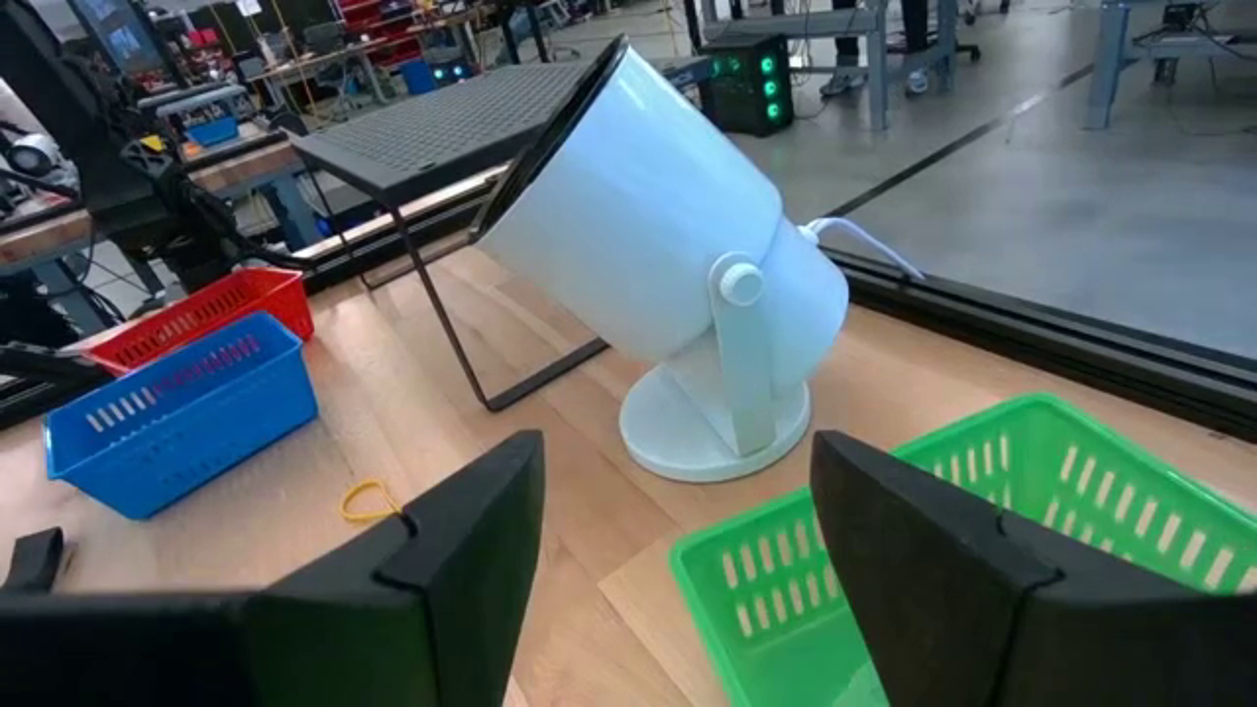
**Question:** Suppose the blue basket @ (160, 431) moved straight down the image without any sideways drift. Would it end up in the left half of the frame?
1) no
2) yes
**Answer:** 2

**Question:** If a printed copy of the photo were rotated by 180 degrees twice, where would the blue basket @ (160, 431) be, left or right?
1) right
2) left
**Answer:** 2

